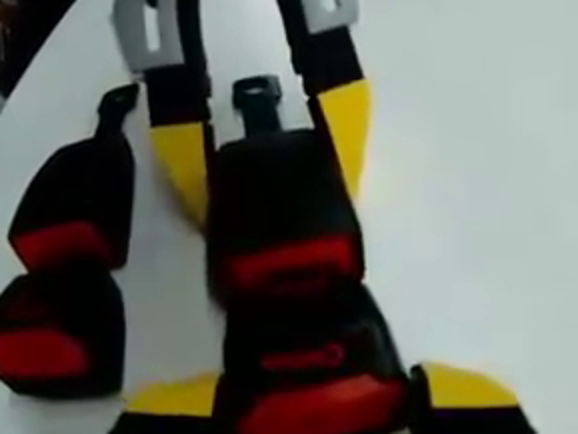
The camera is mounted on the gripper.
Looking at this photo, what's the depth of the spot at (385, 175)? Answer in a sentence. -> It's 18.8 cm away.
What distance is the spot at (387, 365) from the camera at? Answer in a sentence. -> It's 10.5 cm away.
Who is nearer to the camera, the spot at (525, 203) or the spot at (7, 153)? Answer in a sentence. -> The spot at (525, 203) is in front.
